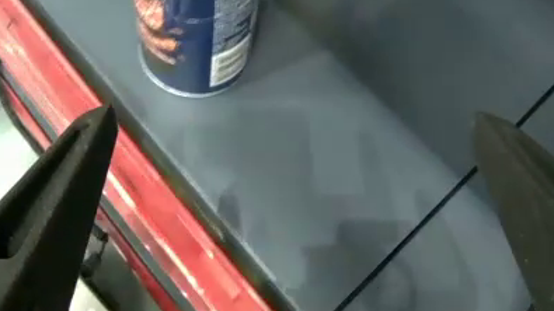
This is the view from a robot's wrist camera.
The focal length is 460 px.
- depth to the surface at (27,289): 74 mm
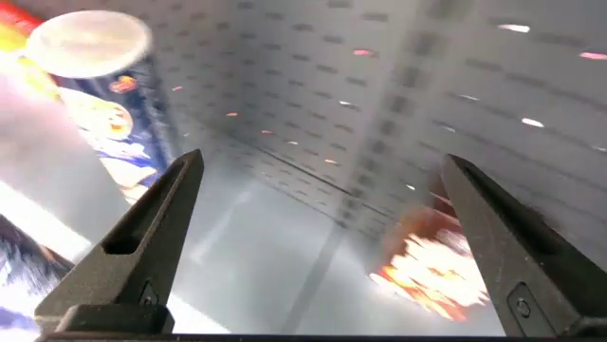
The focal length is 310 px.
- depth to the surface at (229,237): 365 mm
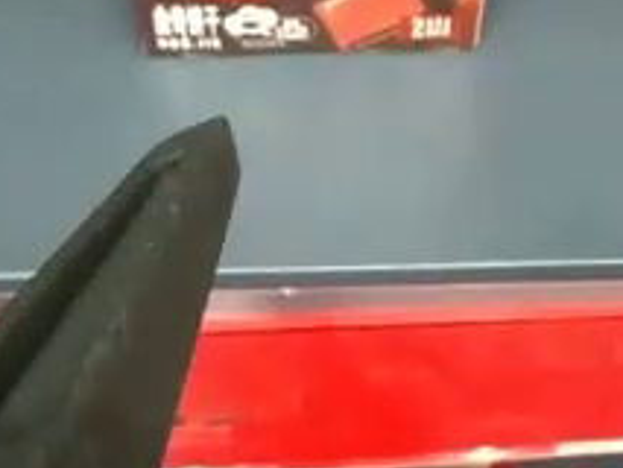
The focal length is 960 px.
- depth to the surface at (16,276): 222 mm
